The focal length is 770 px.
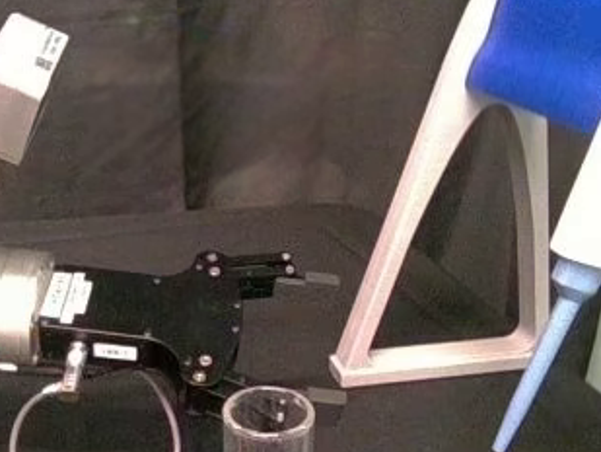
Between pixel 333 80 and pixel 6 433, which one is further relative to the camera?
pixel 333 80

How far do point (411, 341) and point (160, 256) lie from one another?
0.252 metres

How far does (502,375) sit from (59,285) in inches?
13.57

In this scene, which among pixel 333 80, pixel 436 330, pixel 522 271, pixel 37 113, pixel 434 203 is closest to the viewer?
pixel 37 113

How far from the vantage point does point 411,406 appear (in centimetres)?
52.3

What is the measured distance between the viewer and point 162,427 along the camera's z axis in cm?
46.5

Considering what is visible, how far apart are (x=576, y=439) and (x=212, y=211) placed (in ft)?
1.467

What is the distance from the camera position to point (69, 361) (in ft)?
1.141

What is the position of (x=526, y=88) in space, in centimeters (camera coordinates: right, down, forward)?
(11.8, -7.2, 42.5)

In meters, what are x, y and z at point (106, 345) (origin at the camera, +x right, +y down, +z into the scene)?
(-0.093, 0.057, 0.356)

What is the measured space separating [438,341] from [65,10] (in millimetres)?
447

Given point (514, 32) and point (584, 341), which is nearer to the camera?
point (514, 32)

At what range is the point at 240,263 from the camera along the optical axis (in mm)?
407

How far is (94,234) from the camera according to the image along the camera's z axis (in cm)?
74.6

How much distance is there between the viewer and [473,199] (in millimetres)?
929

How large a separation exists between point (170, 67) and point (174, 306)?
0.438 metres

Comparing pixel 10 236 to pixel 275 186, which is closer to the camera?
pixel 10 236

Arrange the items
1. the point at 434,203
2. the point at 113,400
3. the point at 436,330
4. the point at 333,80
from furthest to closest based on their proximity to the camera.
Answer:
the point at 434,203 → the point at 333,80 → the point at 436,330 → the point at 113,400

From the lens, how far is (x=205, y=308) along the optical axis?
0.375m

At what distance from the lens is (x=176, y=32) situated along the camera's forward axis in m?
0.745

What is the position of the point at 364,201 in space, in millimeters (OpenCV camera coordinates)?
(72, -27, 899)

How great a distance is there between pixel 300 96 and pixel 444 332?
0.327 metres

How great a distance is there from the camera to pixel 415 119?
0.871 m
